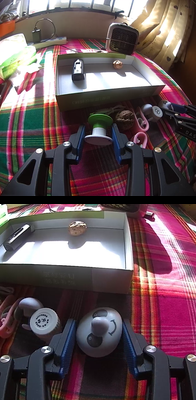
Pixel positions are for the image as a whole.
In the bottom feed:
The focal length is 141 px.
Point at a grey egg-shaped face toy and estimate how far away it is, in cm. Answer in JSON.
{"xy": [100, 331], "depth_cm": 10.0}
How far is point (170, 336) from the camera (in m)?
0.117
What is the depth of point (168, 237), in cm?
22.8
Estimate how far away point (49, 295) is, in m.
0.151
